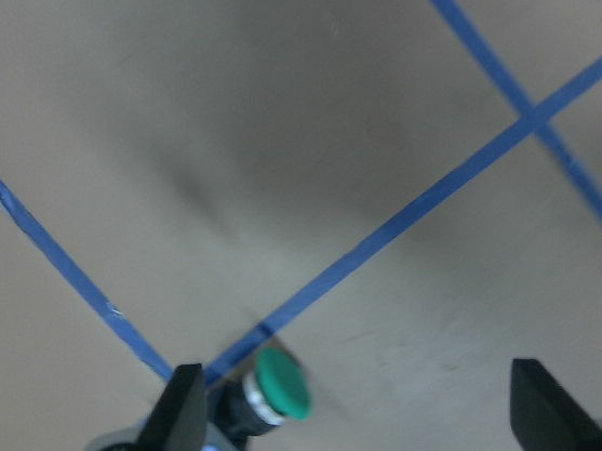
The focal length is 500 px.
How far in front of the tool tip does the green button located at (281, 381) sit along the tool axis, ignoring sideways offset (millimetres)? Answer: 83mm
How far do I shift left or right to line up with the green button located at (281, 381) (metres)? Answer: 0.029m to the left
